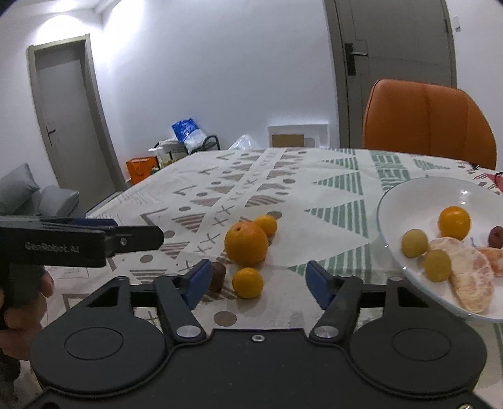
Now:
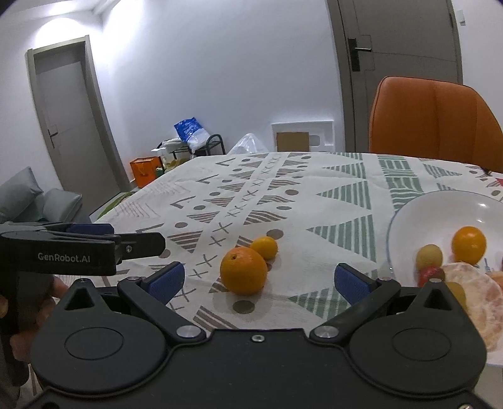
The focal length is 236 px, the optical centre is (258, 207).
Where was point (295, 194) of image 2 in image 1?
[292, 182]
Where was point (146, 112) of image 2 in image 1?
[144, 112]
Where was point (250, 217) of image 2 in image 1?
[251, 201]
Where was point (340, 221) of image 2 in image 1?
[334, 204]
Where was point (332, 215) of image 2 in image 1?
[327, 199]
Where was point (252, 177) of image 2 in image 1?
[251, 169]
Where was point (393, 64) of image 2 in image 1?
[388, 68]
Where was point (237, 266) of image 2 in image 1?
[241, 237]
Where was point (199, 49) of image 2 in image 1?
[198, 50]
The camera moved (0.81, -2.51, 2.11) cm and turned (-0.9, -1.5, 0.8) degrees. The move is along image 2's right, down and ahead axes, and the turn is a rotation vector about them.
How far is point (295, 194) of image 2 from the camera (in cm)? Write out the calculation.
In image 1: (292, 182)
Lens distortion: small
With the camera's turn undone = (292, 182) rotated by (0.9, 1.5, -0.8) degrees = (298, 178)
Disparity in y = 178 - 194 = -16 px
Pixels from centre = 178 - 207 = -29 px
Depth = (focal length * move down - pixels from centre * move ahead) / disparity = (236 * (-2.51) - (-29) * 2.11) / (-16) = (-592.36 - (-61.19)) / (-16) = -531.17 / (-16) = 33.2 cm
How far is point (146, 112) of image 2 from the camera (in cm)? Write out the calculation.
In image 1: (144, 112)
Lens distortion: too large to triangulate
Depth by eye: about 208.5 cm
